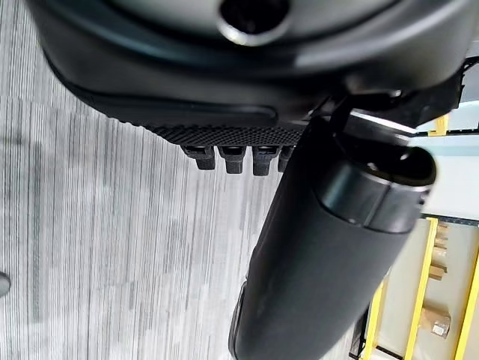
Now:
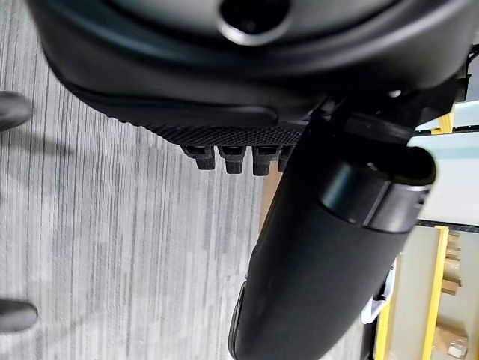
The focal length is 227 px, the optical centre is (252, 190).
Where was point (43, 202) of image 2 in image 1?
[139, 190]
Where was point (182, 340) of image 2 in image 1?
[222, 303]
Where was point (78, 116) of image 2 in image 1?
hidden
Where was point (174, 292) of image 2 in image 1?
[219, 264]
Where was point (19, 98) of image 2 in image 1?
hidden
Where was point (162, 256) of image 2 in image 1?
[211, 234]
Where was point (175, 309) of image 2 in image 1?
[219, 278]
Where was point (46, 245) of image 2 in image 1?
[140, 222]
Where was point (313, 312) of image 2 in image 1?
on the gripper
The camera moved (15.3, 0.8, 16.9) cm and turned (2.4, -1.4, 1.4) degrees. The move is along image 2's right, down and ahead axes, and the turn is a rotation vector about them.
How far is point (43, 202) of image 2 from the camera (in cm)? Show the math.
Match in image 1: (139, 190)
Lens distortion: small
With the camera's turn undone = (139, 190) rotated by (-2.4, 1.4, -1.4) degrees = (146, 202)
Shift in x = 146 - 43 = 103 px
Pixels from centre = 146 - 252 = -106 px
Depth = (focal length * move right - pixels from centre * move ahead) / shift = (227 * 15.3 - (-106) * 16.9) / 103 = (3473.1 - (-1791.4)) / 103 = 5264.5 / 103 = 51.1 cm
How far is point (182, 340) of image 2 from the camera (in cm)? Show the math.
Match in image 1: (222, 303)
Lens distortion: small
With the camera's turn undone = (222, 303) rotated by (-2.4, 1.4, -1.4) degrees = (230, 315)
Shift in x = 230 - 182 = 48 px
Pixels from centre = 230 - 252 = -22 px
Depth = (focal length * move right - pixels from centre * move ahead) / shift = (227 * 15.3 - (-22) * 16.9) / 48 = (3473.1 - (-371.8)) / 48 = 3844.9 / 48 = 80.1 cm
